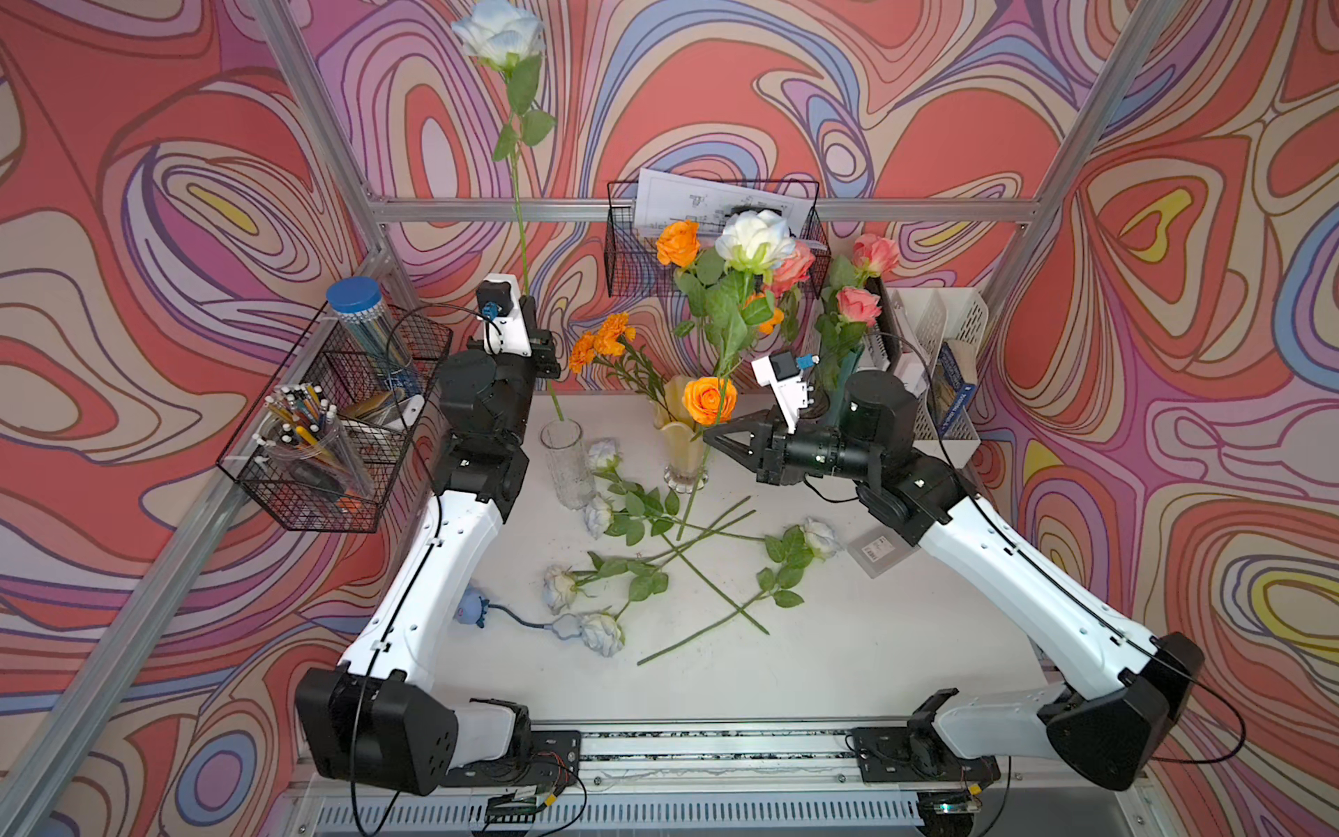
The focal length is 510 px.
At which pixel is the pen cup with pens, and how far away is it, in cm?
(307, 442), 60.4 cm
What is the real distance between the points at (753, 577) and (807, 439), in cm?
44.4
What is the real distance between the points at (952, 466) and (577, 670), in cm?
64.8
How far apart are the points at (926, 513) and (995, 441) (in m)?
0.73
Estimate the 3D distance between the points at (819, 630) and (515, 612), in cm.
52.7
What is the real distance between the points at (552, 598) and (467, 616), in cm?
14.1
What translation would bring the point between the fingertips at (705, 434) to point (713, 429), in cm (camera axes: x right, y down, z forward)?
0.9, -0.7, -1.2
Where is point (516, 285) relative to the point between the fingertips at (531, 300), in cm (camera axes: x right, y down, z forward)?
1.2, 1.2, -10.2
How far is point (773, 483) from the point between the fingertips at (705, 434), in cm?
10.9
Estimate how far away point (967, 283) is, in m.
1.05
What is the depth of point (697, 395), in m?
0.67
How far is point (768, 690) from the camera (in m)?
0.83
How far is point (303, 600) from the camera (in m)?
0.78
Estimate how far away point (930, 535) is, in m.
0.50
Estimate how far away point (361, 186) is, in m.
0.86
